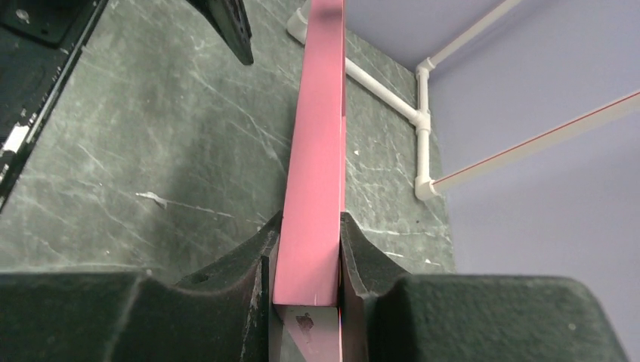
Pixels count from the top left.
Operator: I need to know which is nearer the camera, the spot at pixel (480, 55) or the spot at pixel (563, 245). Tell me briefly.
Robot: Closer: the spot at pixel (563, 245)
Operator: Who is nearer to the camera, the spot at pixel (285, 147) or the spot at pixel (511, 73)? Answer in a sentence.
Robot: The spot at pixel (285, 147) is the nearer one.
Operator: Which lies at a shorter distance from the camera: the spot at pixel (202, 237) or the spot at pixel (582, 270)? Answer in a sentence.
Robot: The spot at pixel (202, 237) is nearer the lens.
